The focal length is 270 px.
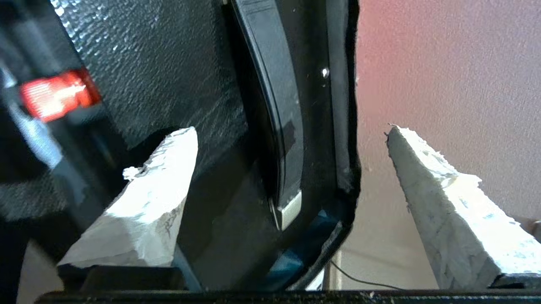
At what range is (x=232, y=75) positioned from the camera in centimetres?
14.3

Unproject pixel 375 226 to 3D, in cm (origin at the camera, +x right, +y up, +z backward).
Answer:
(18.1, -12.8, -47.3)

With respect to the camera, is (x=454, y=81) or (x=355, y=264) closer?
(x=454, y=81)

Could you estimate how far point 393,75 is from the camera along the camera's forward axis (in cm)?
37.0

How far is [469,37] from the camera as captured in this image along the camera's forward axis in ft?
0.99

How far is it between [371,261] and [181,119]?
49.7cm

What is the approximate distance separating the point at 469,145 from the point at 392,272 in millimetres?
269

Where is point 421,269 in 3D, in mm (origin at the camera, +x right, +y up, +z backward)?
(247, -191, -444)

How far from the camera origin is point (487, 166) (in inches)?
13.17

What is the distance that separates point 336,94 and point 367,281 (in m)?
0.45

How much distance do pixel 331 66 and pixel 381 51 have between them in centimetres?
19.9

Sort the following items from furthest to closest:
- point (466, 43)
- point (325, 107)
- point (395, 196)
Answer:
point (395, 196) → point (466, 43) → point (325, 107)

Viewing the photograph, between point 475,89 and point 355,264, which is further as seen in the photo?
point 355,264

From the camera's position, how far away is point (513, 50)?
0.932 ft

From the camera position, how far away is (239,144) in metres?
0.16

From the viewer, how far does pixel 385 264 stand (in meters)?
0.49

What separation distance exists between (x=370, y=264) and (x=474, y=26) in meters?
0.41

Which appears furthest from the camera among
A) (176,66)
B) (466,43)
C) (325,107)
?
(466,43)

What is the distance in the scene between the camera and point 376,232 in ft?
1.56

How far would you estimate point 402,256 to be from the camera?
459 millimetres

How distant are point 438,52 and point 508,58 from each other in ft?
0.22

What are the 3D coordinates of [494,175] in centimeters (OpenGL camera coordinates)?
(27.7, -2.8, -33.3)

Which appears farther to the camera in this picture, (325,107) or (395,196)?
(395,196)
